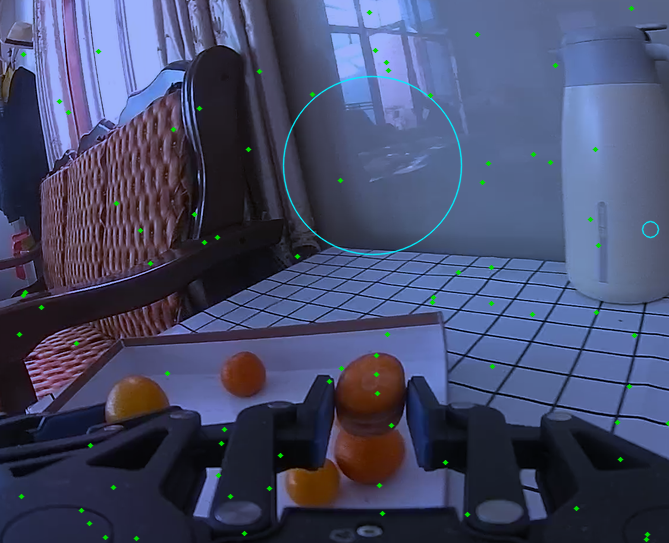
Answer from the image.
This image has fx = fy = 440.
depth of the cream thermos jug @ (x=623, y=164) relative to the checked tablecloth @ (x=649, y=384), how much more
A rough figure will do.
Depth difference is 7 centimetres.
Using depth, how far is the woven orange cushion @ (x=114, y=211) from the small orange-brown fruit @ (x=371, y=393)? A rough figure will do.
Just about 103 centimetres.
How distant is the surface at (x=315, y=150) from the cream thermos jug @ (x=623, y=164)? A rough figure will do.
Looks like 55 centimetres.
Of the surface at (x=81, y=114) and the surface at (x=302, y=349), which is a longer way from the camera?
The surface at (x=81, y=114) is the more distant one.
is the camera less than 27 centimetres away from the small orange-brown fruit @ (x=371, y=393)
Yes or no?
Yes.
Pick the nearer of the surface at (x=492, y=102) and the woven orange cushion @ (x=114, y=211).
The surface at (x=492, y=102), by the look of it.
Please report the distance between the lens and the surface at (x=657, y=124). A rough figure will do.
I'd say 31 centimetres.
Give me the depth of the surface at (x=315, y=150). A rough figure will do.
Roughly 78 centimetres from the viewpoint.
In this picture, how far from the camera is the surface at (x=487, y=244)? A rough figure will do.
About 61 centimetres from the camera.
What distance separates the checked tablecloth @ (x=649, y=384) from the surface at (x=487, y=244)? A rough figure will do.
I'd say 37 centimetres.
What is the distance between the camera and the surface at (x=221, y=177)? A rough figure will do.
I'd estimate 75 centimetres.
